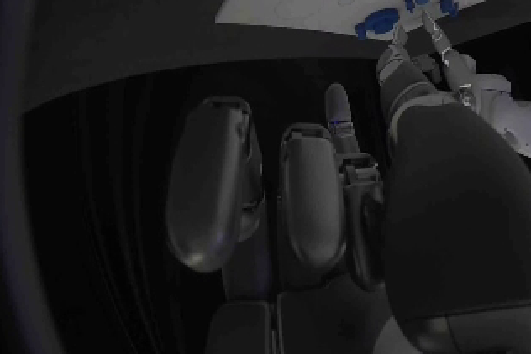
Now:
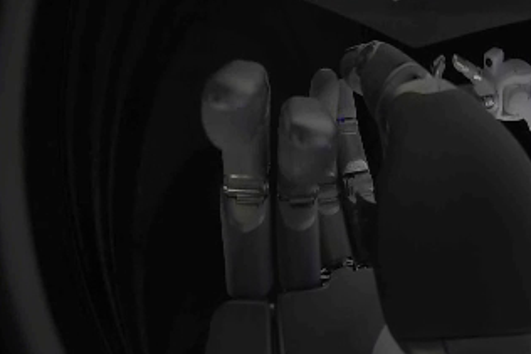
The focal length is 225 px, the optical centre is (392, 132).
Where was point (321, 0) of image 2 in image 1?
[319, 55]
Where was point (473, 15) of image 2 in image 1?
[464, 32]
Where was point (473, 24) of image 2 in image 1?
[465, 37]
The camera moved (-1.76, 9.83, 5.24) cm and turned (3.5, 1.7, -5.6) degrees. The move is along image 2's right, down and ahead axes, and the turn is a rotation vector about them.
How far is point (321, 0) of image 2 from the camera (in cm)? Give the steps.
Same point in image 1: (319, 55)
Lens distortion: too large to triangulate
Estimated depth ~ 43.8 cm
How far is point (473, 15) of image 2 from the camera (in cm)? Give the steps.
Same point in image 1: (464, 32)
Lens distortion: too large to triangulate
Estimated depth ~ 63.2 cm
